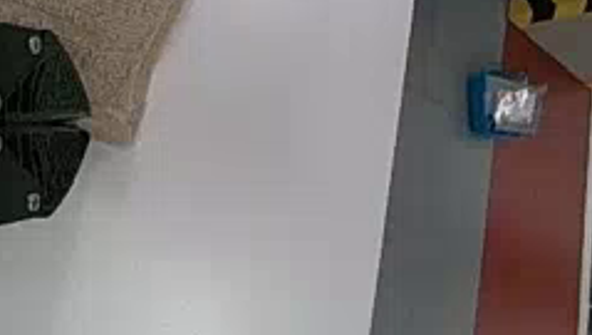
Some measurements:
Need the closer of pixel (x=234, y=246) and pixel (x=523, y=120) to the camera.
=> pixel (x=234, y=246)
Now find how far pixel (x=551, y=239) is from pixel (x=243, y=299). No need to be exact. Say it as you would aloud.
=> two hundred thirty-one centimetres
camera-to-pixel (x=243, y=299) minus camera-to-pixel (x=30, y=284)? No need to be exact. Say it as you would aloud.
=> six centimetres
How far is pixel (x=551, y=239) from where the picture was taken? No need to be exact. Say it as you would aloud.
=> two hundred twenty-nine centimetres
